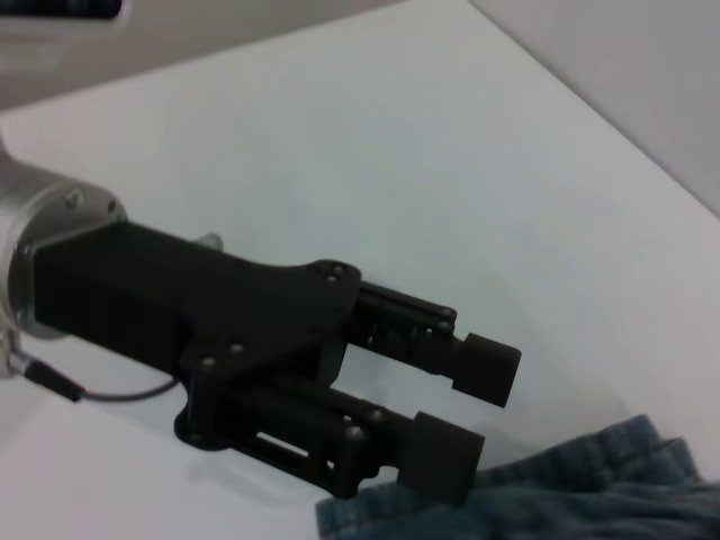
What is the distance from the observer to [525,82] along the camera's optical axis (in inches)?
21.93

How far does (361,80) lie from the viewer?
0.588 m

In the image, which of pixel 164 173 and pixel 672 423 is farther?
pixel 164 173

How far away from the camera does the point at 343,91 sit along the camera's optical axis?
0.579m

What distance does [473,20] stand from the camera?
63.1 cm

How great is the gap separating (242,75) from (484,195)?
0.878 ft

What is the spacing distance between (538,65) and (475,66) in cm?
5.2

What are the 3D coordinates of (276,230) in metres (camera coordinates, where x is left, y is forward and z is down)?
(0.064, 0.474, -0.029)

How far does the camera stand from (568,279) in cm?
41.8

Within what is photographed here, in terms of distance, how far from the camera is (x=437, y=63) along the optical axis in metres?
0.591

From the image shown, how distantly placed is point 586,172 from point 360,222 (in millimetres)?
162

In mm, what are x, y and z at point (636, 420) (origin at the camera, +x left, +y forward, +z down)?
(-132, 337, 73)

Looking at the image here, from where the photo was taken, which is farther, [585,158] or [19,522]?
[585,158]

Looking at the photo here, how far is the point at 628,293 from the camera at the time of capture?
40.6 cm

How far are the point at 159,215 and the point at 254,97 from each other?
15.3 cm

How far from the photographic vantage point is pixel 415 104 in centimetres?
55.6

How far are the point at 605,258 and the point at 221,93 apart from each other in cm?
35.7

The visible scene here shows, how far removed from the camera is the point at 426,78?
1.898 ft

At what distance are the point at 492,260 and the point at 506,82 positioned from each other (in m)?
0.198

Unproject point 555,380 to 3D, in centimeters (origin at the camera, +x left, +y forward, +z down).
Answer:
(-10.2, 37.2, 5.9)
